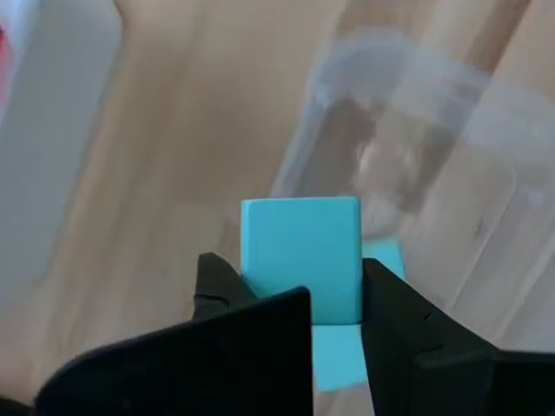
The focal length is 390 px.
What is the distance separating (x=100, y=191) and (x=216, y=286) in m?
0.175

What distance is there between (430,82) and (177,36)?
0.136 meters

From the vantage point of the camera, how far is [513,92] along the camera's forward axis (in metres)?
0.200

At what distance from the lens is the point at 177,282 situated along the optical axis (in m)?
0.241

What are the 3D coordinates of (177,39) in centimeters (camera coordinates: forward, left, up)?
(21.1, 5.1, 8.8)

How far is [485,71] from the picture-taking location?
20.0 centimetres

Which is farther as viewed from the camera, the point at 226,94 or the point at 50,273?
the point at 50,273

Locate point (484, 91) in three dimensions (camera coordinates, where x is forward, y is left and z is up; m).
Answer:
(0.202, -0.112, 0.064)

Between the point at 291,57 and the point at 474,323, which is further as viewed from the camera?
the point at 474,323

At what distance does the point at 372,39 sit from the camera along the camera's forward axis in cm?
20.2

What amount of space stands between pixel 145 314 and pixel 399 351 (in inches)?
8.34

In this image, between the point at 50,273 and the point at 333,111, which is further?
the point at 50,273

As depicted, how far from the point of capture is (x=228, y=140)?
0.220 metres

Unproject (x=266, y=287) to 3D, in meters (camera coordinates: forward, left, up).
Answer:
(0.092, 0.002, -0.019)

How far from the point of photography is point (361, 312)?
0.297 feet

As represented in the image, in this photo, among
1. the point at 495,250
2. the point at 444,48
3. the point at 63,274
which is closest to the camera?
the point at 444,48

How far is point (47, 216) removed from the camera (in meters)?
0.229

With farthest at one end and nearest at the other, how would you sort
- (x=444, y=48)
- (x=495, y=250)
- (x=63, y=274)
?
1. (x=63, y=274)
2. (x=495, y=250)
3. (x=444, y=48)

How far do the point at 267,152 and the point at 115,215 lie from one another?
95 mm

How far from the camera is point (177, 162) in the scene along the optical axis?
0.225 meters

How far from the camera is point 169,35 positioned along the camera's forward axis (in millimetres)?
211

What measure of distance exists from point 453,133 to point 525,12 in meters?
0.071

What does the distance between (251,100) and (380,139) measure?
0.241ft
